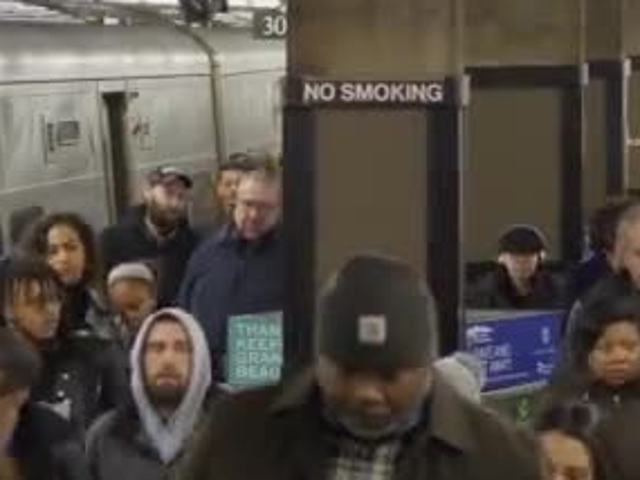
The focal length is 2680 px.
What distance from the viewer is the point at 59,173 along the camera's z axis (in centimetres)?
1400

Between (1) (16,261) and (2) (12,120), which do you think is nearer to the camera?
(1) (16,261)

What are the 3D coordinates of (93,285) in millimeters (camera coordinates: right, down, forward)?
(-785, 159, 9328)

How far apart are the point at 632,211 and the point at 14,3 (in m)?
8.66

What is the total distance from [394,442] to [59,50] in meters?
10.3

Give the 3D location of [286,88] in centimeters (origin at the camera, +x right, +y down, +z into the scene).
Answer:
(-12, -54, 958)

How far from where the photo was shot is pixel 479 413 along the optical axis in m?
4.17

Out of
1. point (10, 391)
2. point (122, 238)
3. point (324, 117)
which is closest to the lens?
point (10, 391)

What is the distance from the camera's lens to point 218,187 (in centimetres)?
1156

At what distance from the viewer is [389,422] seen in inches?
160

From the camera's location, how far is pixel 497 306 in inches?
406

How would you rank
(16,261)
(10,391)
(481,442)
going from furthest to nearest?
(16,261) → (10,391) → (481,442)

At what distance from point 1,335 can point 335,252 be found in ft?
11.4

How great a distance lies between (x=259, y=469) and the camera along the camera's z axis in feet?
13.6

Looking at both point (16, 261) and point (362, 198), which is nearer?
point (16, 261)

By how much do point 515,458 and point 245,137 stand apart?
15.1 meters

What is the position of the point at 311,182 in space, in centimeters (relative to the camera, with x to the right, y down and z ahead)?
(-3, -21, 962)

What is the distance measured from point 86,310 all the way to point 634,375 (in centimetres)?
304

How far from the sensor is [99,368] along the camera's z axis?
784 cm

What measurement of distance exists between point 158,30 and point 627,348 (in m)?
11.0

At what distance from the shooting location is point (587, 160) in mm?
19382

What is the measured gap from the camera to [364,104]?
9.56m

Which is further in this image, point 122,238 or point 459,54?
point 122,238
